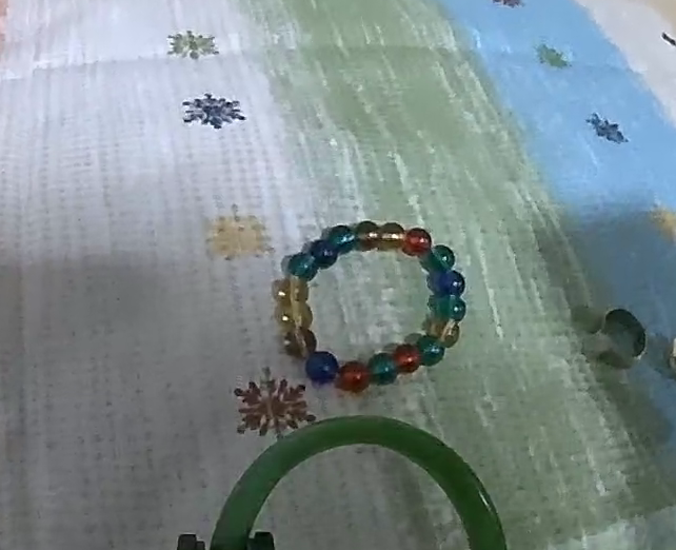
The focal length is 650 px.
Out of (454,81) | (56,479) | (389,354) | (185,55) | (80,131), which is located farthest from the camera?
(454,81)

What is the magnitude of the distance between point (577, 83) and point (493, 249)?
149 mm

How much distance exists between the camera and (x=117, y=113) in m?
0.235

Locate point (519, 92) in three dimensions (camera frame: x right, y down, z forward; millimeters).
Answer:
(90, -91, 301)

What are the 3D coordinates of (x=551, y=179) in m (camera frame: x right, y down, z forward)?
(0.091, -0.043, 0.266)

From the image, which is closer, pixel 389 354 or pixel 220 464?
pixel 220 464

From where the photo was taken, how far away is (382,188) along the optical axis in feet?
0.780

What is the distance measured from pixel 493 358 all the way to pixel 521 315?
0.023 m

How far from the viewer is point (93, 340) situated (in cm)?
17.7

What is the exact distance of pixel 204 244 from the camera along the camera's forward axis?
0.205 meters

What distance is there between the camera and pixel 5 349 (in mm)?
169

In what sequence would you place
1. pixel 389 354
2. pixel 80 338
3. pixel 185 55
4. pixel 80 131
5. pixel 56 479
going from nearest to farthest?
1. pixel 56 479
2. pixel 80 338
3. pixel 389 354
4. pixel 80 131
5. pixel 185 55

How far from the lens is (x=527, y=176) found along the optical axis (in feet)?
0.862

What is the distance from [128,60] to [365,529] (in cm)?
20.9

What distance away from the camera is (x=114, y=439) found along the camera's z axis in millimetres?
161

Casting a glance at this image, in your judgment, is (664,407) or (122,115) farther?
(122,115)

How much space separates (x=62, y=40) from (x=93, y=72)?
3.2 cm

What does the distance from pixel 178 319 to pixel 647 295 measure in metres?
0.180

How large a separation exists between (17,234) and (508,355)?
16.5 cm

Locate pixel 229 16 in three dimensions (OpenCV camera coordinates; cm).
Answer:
(-4.7, -12.5, 29.0)

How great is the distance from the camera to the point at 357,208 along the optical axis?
0.753 feet

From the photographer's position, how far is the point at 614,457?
0.631 ft

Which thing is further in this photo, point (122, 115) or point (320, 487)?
point (122, 115)
